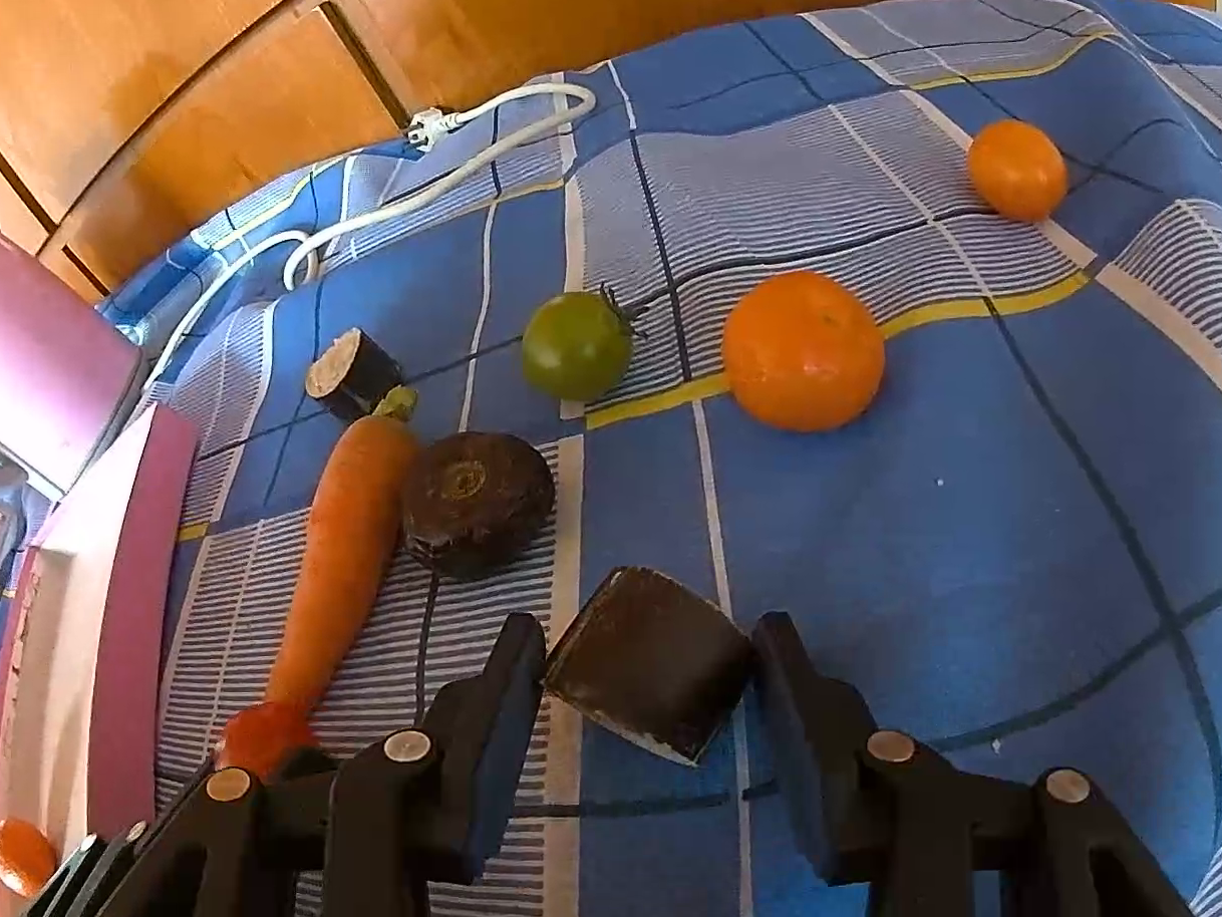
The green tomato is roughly 3.2 centimetres across.
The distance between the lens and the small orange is 15.8 centimetres.
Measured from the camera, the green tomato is 17.1 centimetres away.
